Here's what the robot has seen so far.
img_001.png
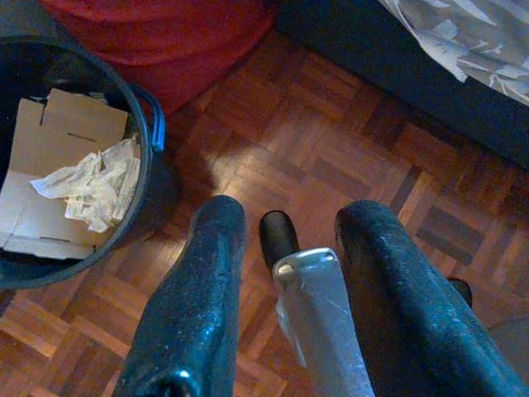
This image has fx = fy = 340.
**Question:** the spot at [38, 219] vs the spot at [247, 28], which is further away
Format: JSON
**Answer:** {"answer": "spot at [247, 28]"}

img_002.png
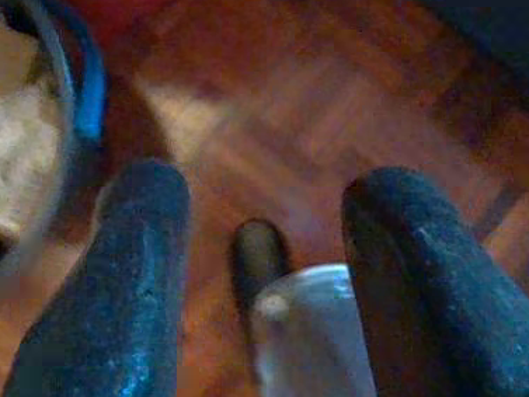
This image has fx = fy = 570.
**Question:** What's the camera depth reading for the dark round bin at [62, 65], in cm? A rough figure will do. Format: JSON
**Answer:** {"answer_cm": 37}

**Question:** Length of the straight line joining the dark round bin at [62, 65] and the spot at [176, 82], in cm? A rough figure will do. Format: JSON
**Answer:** {"answer_cm": 29}

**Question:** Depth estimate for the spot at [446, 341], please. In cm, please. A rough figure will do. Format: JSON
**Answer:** {"answer_cm": 6}

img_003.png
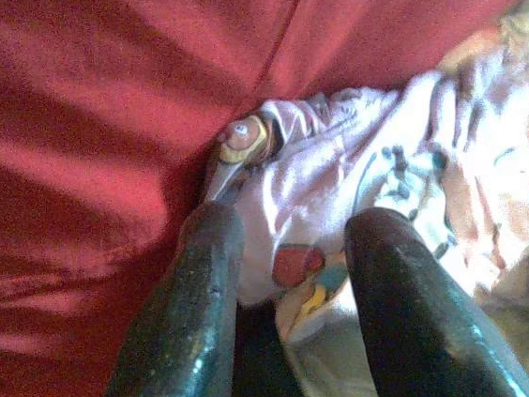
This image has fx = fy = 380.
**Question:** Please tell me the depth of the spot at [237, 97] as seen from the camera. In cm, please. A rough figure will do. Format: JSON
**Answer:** {"answer_cm": 31}

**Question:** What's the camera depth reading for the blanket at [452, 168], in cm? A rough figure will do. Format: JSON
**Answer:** {"answer_cm": 43}

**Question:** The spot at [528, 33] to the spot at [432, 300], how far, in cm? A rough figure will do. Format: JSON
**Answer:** {"answer_cm": 124}

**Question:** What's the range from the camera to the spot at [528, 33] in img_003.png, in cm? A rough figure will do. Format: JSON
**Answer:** {"answer_cm": 100}

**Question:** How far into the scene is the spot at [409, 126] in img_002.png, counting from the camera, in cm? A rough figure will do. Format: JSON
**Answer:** {"answer_cm": 67}

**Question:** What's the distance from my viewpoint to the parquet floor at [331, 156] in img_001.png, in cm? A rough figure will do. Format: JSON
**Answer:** {"answer_cm": 67}

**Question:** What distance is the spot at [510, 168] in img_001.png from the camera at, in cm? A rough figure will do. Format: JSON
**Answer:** {"answer_cm": 67}

